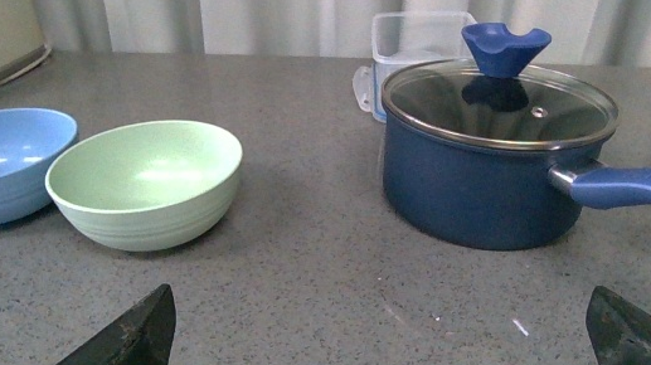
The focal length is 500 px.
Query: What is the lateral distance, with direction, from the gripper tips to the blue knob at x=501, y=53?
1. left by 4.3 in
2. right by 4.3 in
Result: 2
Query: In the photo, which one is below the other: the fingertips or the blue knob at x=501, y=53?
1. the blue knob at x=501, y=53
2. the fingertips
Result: 2
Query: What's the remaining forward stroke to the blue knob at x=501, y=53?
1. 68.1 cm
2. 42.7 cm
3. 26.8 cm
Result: 3
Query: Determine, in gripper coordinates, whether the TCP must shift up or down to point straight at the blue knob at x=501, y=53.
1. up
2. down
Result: 2
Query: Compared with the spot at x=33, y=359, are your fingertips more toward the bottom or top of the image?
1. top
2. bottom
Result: 1
